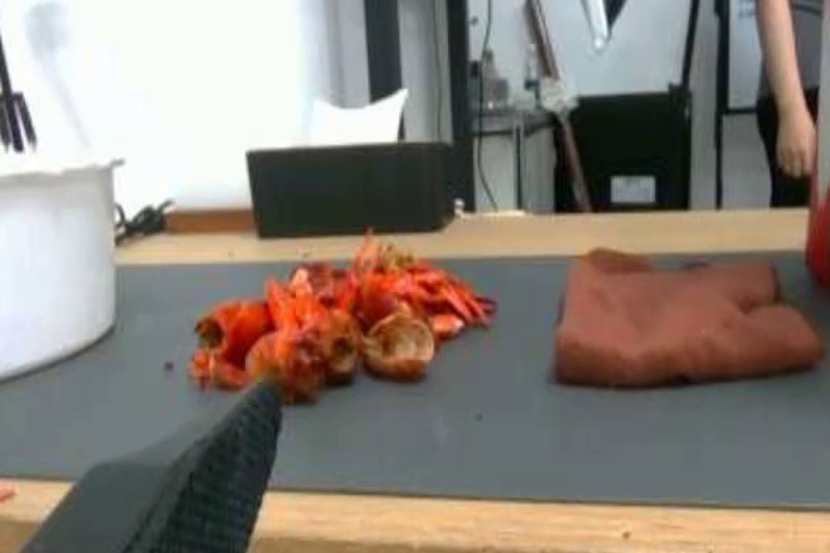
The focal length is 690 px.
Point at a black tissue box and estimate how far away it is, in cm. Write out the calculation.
Location: (337, 189)
Edge pixels: (251, 195), (446, 185)
Size in pixels = √((446 − 251)² + (195 − 185)²) = 195 px
True size ≈ 23.4 cm
Distance from the camera = focal length × true size / size in pixels = 690 × 23.4 / 195 = 82.8 cm
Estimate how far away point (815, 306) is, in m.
0.440
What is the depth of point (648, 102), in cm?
268.2
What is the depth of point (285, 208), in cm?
82.3
